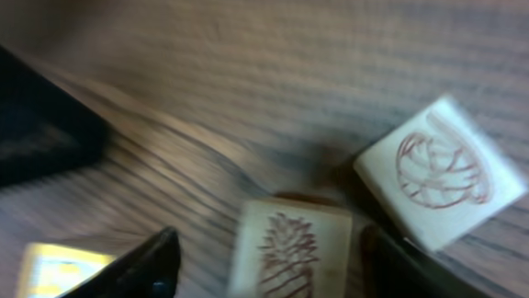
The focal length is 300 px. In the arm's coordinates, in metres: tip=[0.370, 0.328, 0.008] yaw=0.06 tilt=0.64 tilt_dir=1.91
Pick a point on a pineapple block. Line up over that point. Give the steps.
Pineapple block: pixel (291, 236)
Going straight down, the gripper lands at: (274, 243)
Offset right in the picture ≈ 0.007 m
Offset up in the picture ≈ 0.005 m
Picture right, in the arm's axes = (cos(yaw), sin(yaw)) = (cos(0.06), sin(0.06)) = (0.998, 0.060)
Picture up, in the arm's axes = (-sin(yaw), cos(yaw)) = (-0.060, 0.998)
Move = offset right × picture right + offset up × picture up = 0.007 × (0.998, 0.060) + 0.005 × (-0.060, 0.998) = (0.007, 0.005) m
Goal = tip + move = (0.370, 0.328) + (0.007, 0.005) = (0.377, 0.333) m
Distance to move = √(0.007² + 0.005²) = 0.009 m
Lined up to begin with (within 0.02 m)? 0.009 < 0.02, so yes
